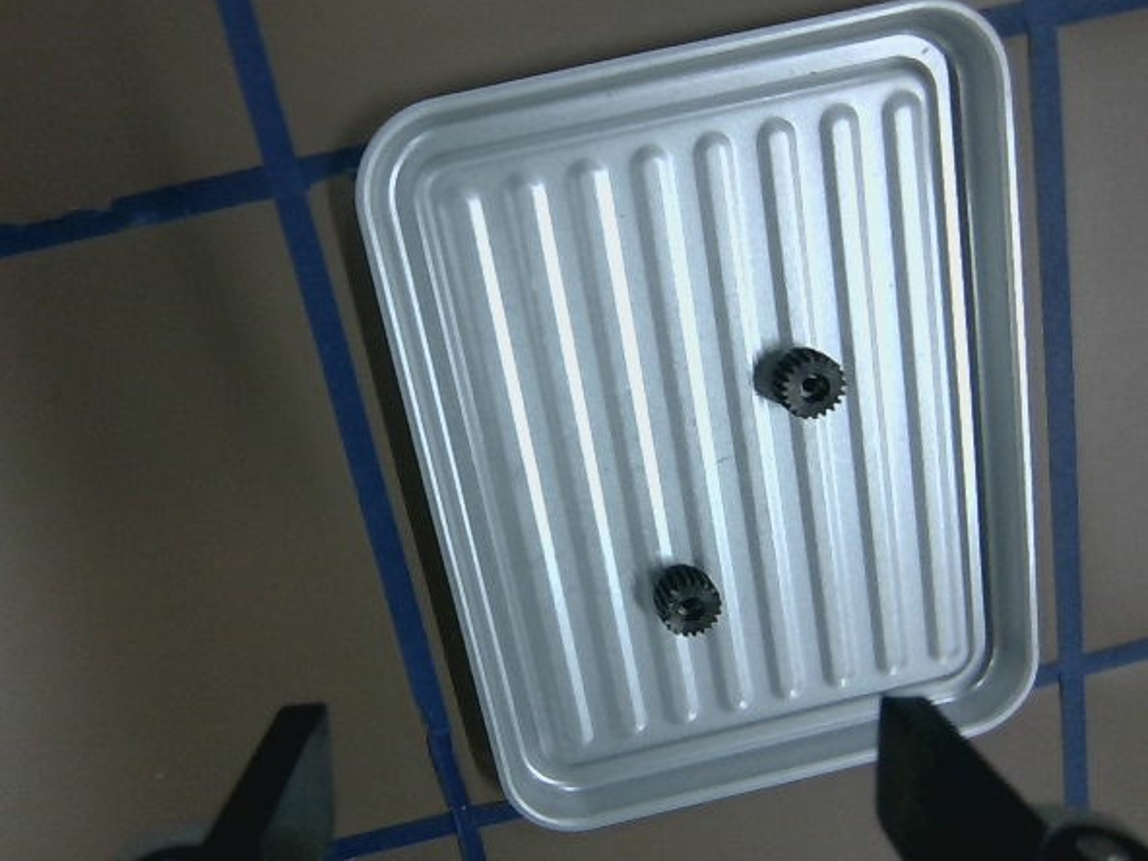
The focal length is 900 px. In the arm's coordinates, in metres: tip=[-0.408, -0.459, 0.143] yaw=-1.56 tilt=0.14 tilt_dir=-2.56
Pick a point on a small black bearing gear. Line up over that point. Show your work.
Small black bearing gear: at (685, 598)
Spot straight below the gripper: (535, 479)
Error right in the picture ≈ 0.051 m
Error up in the picture ≈ -0.042 m
Picture right, in the arm's axes = (cos(yaw), sin(yaw)) = (cos(-1.56), sin(-1.56)) = (0.011, -1.000)
Picture up, in the arm's axes = (-sin(yaw), cos(yaw)) = (1.000, 0.011)
Move = error right × picture right + error up × picture up = 0.051 × (0.011, -1.000) + (-0.042) × (1.000, 0.011) = (-0.041, -0.051) m
Goal = tip + move = (-0.408, -0.459) + (-0.041, -0.051) = (-0.449, -0.510) m
Distance to move = √((-0.041)² + (-0.051)²) = 0.065 m
Lined up before moving (within 0.02 m)? 0.065 ≥ 0.02, so no
